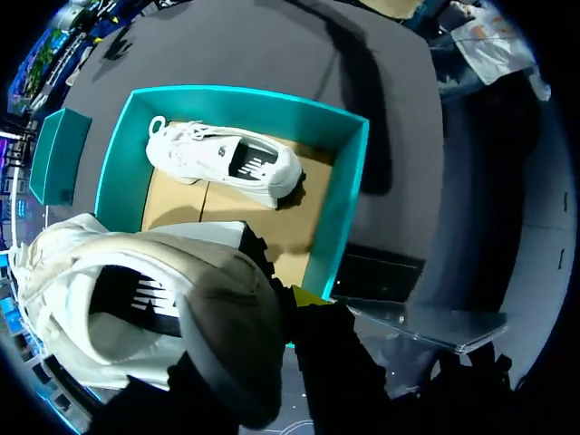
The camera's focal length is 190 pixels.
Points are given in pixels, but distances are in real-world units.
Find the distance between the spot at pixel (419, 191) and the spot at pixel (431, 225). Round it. 0.09 m
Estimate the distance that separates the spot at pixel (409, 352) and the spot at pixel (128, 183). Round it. 0.78 m
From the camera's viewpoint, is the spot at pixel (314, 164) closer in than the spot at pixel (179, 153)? No
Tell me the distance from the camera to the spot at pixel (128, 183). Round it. 0.27 m
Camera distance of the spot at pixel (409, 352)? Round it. 0.35 m
